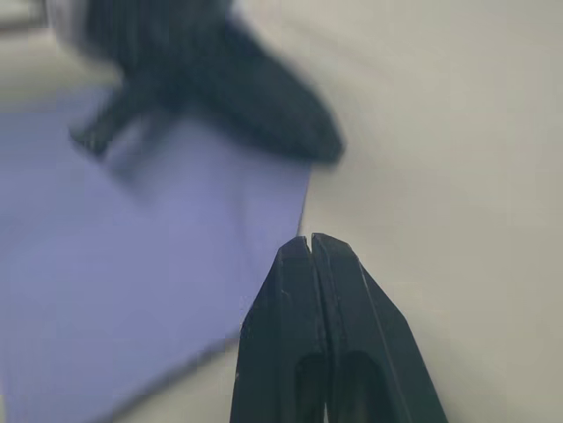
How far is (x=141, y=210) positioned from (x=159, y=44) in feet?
0.220

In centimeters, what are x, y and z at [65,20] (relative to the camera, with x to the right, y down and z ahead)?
(-9.0, -7.8, 14.1)

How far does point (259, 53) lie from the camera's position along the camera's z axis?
0.145m

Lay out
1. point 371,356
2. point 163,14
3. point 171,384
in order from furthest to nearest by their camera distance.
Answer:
1. point 163,14
2. point 171,384
3. point 371,356

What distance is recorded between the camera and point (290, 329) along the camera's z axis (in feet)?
0.197

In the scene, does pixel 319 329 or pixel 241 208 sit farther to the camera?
pixel 241 208

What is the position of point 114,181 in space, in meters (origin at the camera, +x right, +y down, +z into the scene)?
(-0.072, -0.012, 0.148)

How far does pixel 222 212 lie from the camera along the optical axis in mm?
139

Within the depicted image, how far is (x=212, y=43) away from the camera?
0.140 m

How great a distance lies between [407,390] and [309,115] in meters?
0.106

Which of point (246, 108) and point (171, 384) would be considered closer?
point (171, 384)

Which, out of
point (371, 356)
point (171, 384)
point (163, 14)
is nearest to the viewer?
point (371, 356)

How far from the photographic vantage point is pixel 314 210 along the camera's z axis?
0.461 feet

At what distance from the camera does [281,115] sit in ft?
0.452

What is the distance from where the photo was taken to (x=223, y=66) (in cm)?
14.1

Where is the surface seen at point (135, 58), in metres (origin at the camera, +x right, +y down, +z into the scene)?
(-0.060, -0.062, 0.141)

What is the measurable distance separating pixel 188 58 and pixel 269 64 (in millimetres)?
33

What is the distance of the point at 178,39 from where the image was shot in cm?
13.8

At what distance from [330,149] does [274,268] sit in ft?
0.256

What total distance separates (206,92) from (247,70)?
0.019m

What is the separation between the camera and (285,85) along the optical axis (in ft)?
0.466

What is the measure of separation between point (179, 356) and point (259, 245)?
47mm

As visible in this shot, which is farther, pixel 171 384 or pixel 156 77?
pixel 156 77
